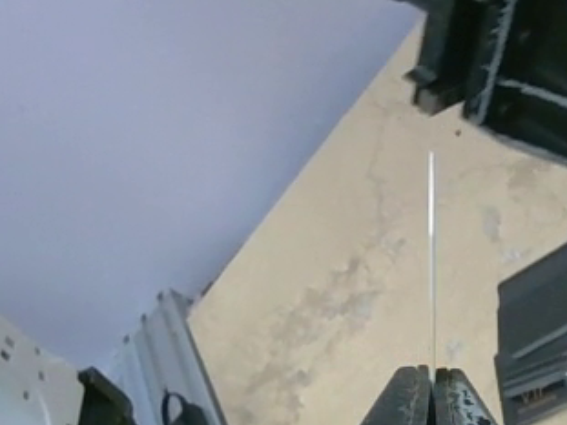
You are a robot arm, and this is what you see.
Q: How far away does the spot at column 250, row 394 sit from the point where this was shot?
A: ~65.4 cm
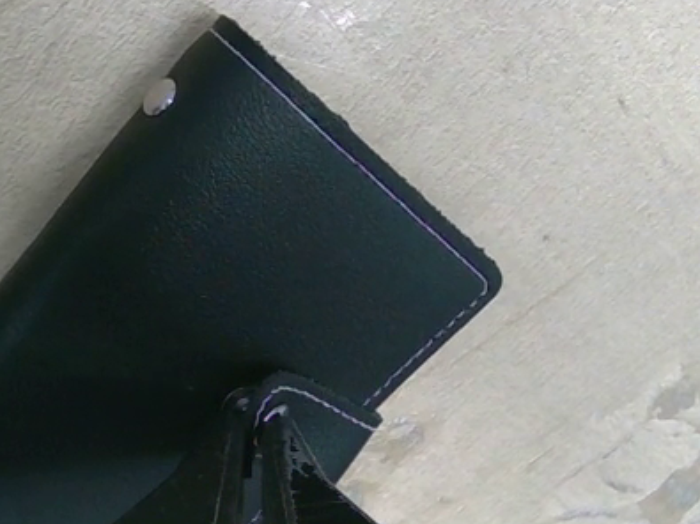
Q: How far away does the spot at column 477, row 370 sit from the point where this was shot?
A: ~19.0 cm
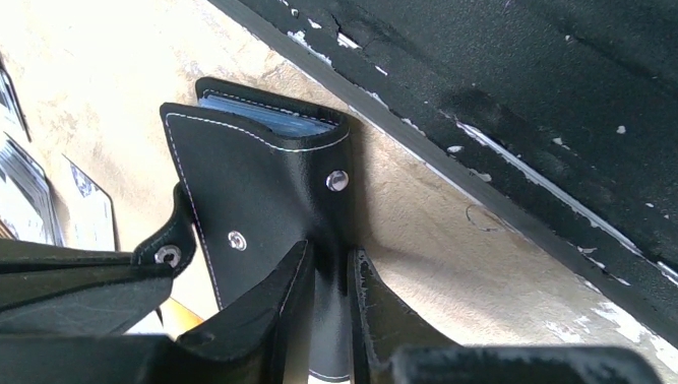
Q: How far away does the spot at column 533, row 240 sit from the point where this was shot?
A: ~11.1 cm
